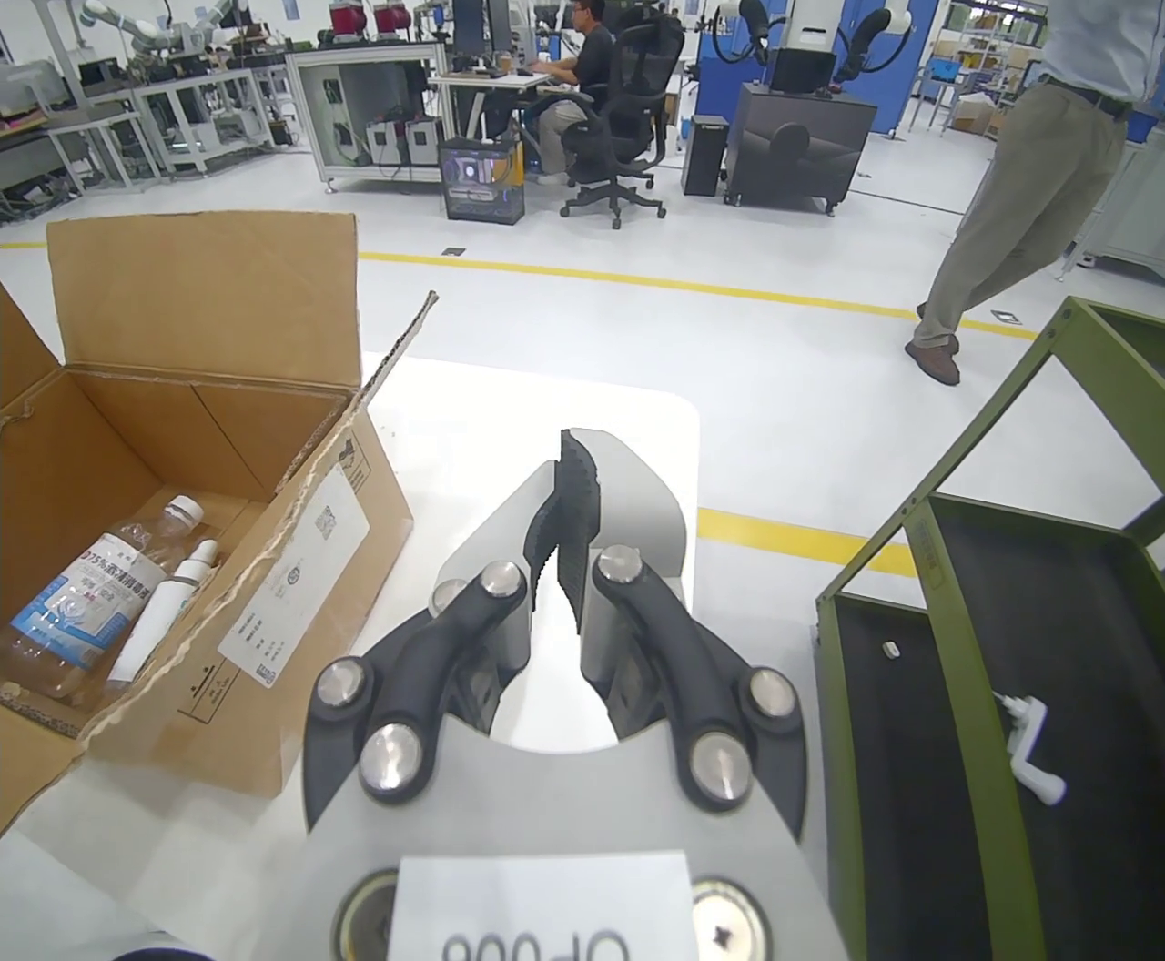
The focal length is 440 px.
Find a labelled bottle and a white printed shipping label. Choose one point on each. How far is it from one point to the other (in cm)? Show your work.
Labelled bottle: pixel (171, 595), depth ≈ 34.4 cm
White printed shipping label: pixel (329, 531), depth ≈ 30.7 cm
Offset in the image plane ≈ 16.6 cm
Depth offset = 34.4 - 30.7 = 3.7 cm
Straight-line distance = √(offset in the image plane² + depth offset²) = √(16.6² + 3.7²) = 17.0 cm
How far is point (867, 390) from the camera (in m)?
1.55
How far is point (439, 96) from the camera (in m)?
2.48
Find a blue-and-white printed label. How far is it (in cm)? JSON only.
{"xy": [106, 591], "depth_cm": 32.5}
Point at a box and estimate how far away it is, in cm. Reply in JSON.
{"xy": [232, 395], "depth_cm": 34.2}
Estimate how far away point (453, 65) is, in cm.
246.8
